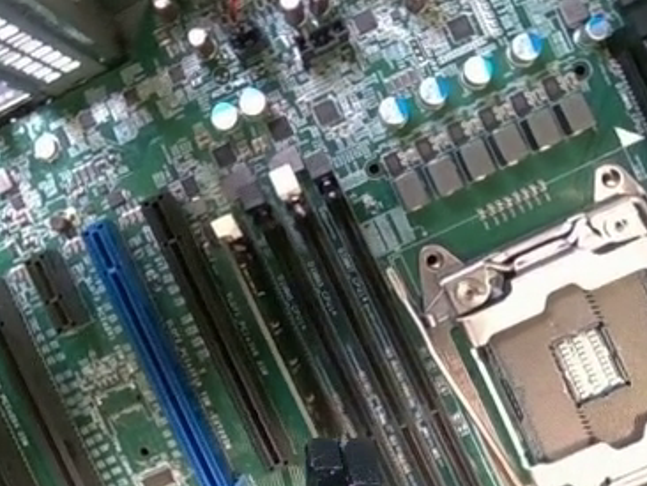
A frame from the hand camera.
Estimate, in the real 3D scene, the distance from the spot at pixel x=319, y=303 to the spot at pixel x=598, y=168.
~0.091 meters
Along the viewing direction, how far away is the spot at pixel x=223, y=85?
~0.212 meters
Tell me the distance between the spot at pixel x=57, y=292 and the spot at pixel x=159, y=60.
~0.077 meters
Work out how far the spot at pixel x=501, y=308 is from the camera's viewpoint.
~0.203 meters
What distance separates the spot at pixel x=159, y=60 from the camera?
~0.213 meters
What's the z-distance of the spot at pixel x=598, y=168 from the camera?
~0.209 meters
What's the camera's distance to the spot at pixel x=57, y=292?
~0.205 meters
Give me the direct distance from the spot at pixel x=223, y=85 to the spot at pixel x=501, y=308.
~0.106 meters
